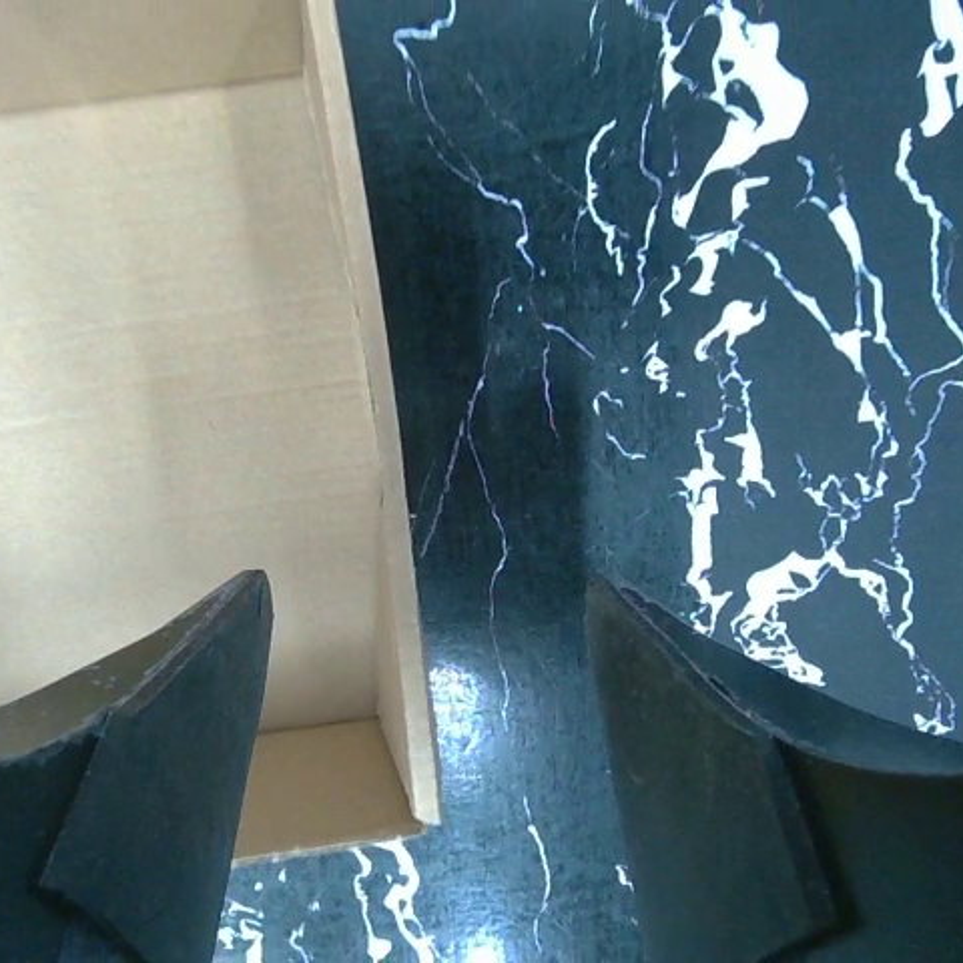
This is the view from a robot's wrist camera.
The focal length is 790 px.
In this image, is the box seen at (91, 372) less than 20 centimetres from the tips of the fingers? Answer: Yes
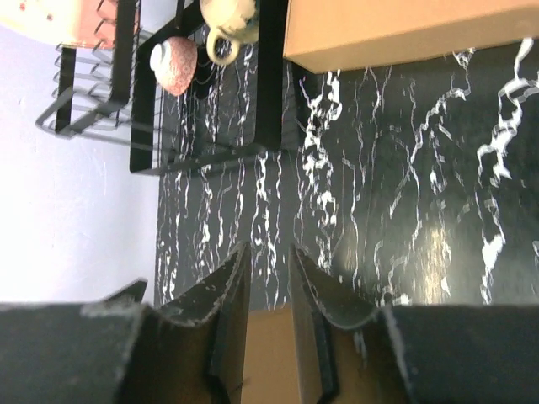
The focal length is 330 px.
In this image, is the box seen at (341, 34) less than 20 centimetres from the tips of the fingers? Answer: No
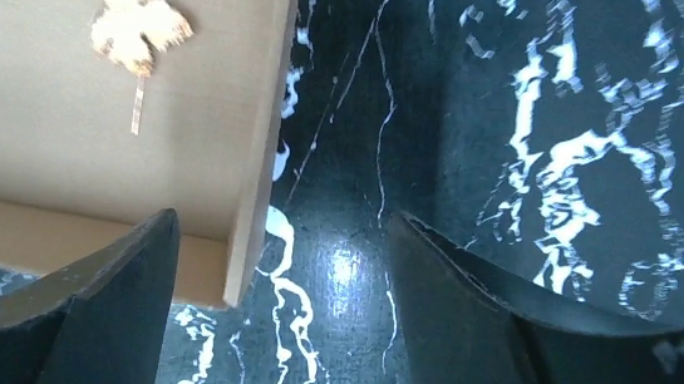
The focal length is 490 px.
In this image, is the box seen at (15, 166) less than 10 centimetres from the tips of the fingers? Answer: No
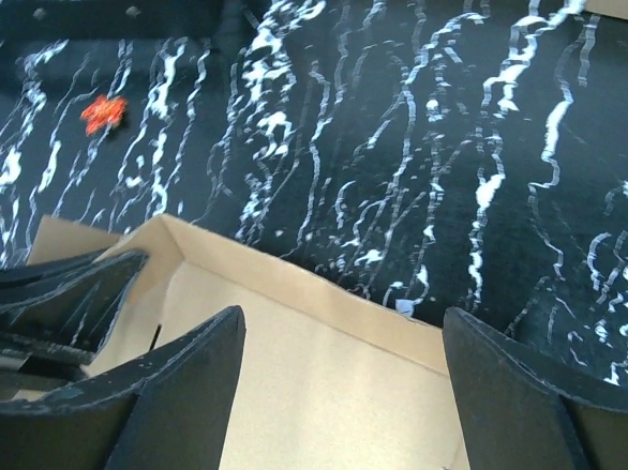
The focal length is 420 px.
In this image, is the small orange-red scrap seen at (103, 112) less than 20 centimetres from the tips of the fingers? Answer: No
